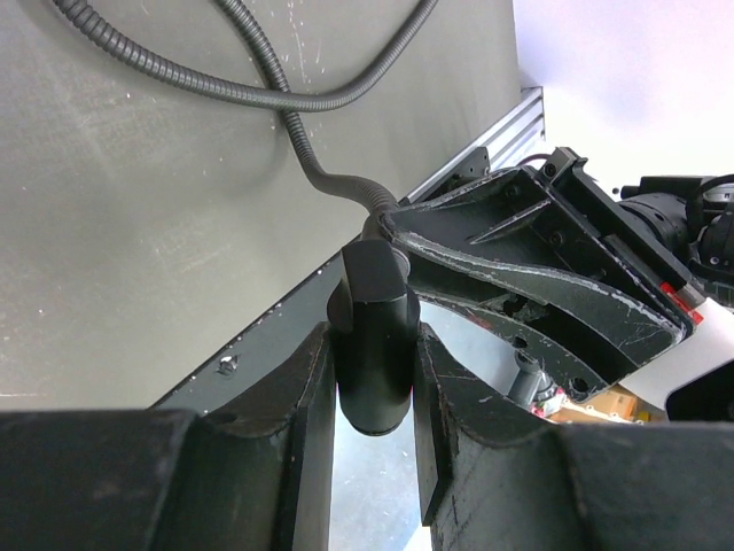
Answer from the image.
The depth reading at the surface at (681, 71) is 599 mm.
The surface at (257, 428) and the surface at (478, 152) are 588 mm apart.
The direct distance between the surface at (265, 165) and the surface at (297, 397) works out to 310 mm.
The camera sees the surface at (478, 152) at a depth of 600 mm.
